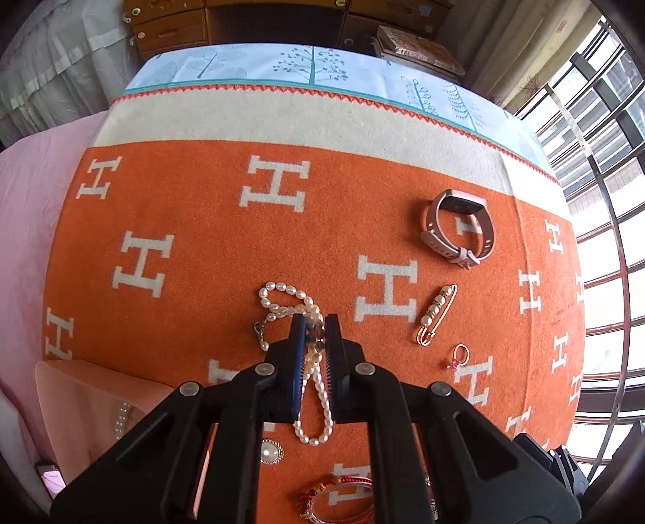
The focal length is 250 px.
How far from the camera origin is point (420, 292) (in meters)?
0.166

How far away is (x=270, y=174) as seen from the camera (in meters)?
0.176

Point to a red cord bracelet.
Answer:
[335,496]

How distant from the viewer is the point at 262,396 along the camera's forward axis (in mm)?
72

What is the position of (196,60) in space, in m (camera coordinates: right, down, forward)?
(-0.153, -0.244, 0.214)

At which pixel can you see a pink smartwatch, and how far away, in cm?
[458, 226], 18.7 cm

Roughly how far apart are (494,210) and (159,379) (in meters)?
0.322

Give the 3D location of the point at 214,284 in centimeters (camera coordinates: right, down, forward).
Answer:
(-6.5, 2.1, 14.9)

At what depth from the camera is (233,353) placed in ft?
0.454

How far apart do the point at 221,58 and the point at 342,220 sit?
0.260 metres

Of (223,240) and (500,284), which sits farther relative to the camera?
(500,284)

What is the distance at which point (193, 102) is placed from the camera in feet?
0.619

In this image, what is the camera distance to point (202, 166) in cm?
17.0

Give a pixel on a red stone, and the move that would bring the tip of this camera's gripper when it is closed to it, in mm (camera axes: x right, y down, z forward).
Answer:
(460, 357), offset (112, 46, 26)

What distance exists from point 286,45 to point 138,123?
0.682 ft

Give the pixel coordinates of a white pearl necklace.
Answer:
(313, 403)

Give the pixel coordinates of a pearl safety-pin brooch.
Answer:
[437, 312]

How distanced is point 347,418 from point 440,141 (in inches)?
10.01

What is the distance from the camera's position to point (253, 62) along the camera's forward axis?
220 mm

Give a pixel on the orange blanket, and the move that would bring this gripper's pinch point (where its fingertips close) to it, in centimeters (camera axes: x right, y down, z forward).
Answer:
(202, 323), offset (-7.2, 1.0, 1.0)

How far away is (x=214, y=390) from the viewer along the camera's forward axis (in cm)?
7.2

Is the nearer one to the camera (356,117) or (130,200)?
(130,200)

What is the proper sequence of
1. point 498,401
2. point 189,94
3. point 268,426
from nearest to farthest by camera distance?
point 268,426 → point 498,401 → point 189,94
